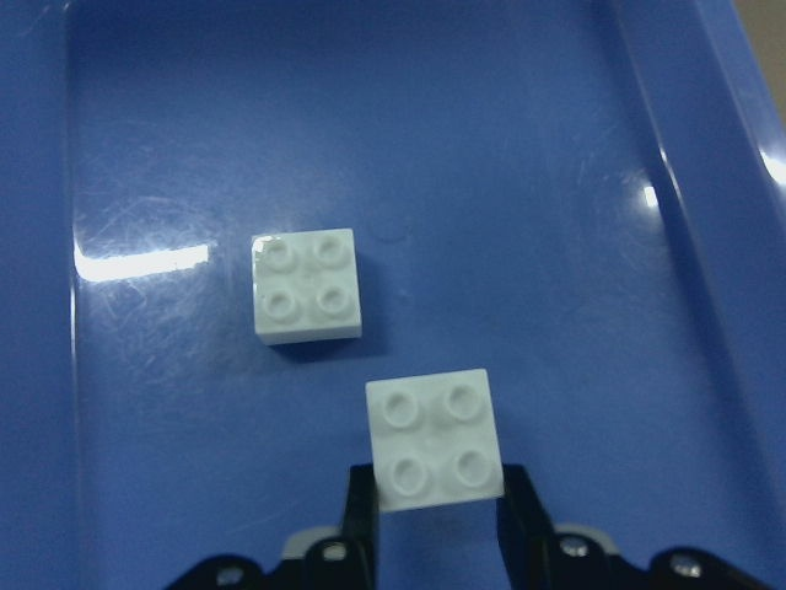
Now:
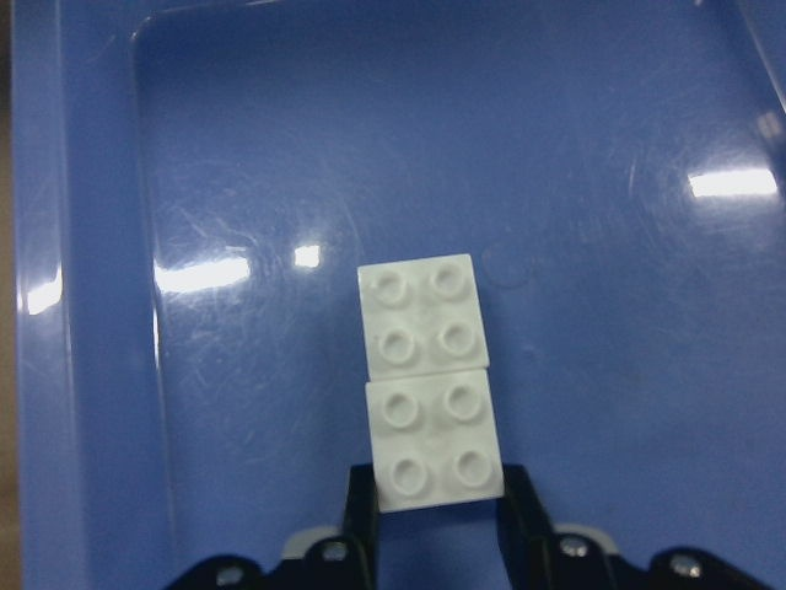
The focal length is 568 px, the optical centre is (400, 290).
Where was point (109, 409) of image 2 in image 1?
[20, 330]
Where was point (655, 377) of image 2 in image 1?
[509, 322]
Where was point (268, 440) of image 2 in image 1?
[165, 365]
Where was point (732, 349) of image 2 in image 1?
[579, 300]
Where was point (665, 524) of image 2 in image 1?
[507, 445]
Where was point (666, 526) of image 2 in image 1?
[508, 447]
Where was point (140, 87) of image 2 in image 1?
[70, 53]
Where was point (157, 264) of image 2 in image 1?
[75, 210]
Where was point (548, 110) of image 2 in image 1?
[437, 88]
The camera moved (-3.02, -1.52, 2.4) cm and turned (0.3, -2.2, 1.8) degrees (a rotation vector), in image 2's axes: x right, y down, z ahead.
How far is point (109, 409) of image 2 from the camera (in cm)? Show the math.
In image 1: (20, 330)
Lens distortion: small
Without the rotation = (20, 330) rotated by (-0.3, 2.2, -1.8) degrees = (52, 343)
Parallax in y = 343 − 409 = -66 px
Pixels from centre = 343 − 290 = 53 px
Depth = (focal length × move down − pixels from centre × move ahead) / parallax = (568 × (-1.52) − 53 × 2.4) / (-66) = (-863.36 − 127.2) / (-66) = -990.56 / (-66) = 15.0 cm
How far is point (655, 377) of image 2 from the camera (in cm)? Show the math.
In image 1: (509, 322)
Lens distortion: small
Without the rotation = (509, 322) rotated by (-0.3, 2.2, -1.8) degrees = (533, 321)
Parallax in x = 533 − 655 = -122 px
Pixels from centre = 533 − 400 = 133 px
Depth = (focal length × move right − pixels from centre × move ahead) / parallax = (568 × (-3.02) − 133 × 2.4) / (-122) = (-1715.36 − 319.2) / (-122) = -2034.56 / (-122) = 16.7 cm
